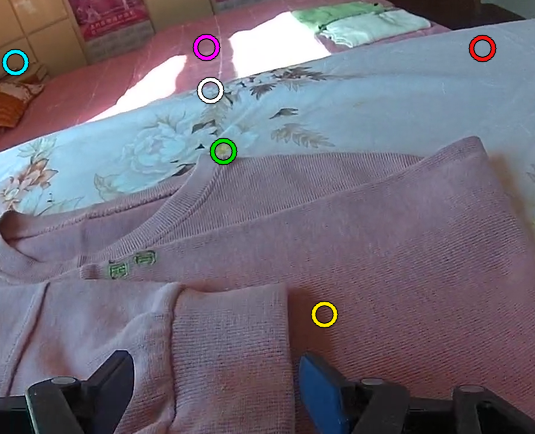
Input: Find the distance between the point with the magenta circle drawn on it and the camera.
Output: 141.3 centimetres
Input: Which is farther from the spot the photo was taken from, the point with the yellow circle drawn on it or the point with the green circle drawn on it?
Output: The point with the green circle drawn on it
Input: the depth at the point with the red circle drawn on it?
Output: 39.4 centimetres
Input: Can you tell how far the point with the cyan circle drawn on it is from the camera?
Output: 216.8 centimetres
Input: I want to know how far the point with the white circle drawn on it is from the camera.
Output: 43.7 centimetres
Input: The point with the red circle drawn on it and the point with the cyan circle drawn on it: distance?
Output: 251.4 centimetres
